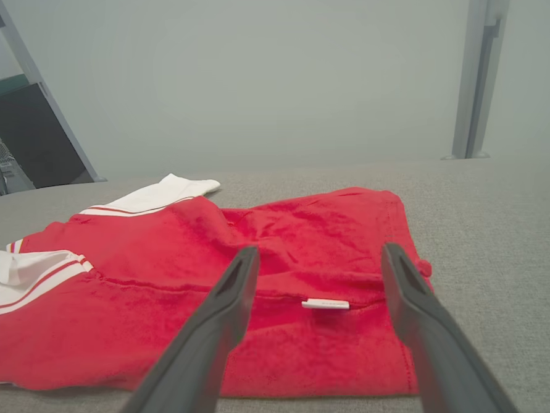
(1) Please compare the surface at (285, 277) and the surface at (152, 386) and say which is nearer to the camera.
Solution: the surface at (152, 386)
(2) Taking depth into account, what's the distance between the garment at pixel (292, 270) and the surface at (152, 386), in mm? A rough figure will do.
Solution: 168 millimetres
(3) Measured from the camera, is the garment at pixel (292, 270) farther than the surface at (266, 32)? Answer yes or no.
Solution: no
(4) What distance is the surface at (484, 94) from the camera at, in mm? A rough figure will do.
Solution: 564 millimetres
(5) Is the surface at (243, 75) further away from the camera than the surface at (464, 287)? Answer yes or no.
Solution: yes
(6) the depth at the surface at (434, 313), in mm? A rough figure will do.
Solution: 73 millimetres
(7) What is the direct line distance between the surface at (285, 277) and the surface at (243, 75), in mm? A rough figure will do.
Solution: 567 millimetres
